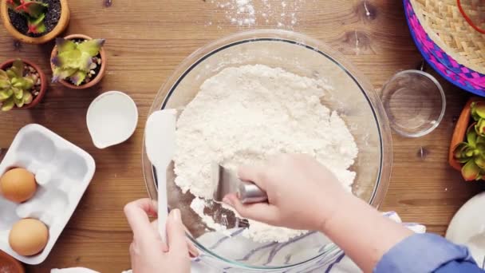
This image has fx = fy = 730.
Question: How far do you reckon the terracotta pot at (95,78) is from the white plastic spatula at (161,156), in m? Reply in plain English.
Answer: Roughly 0.158 metres in a straight line.

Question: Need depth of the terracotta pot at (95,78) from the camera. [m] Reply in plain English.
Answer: It's about 0.963 metres away.

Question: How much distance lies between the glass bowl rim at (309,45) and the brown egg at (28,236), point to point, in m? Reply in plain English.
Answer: The distance is about 0.442 metres.

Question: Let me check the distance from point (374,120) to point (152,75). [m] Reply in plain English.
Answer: Around 0.303 metres, point to point.

